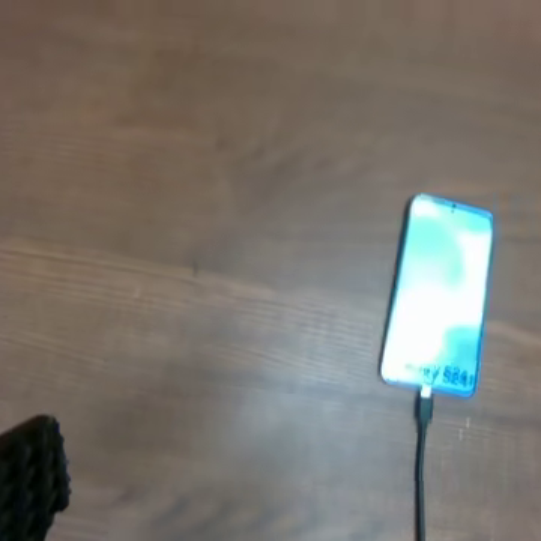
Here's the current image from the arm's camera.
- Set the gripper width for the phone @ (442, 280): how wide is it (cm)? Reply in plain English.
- For the phone @ (442, 280), the width is 7.6 cm.
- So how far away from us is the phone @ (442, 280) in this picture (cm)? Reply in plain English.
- The distance between the lens and the phone @ (442, 280) is 39.6 cm.
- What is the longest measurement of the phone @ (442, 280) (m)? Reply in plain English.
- In real life, the phone @ (442, 280) is about 0.156 m long.
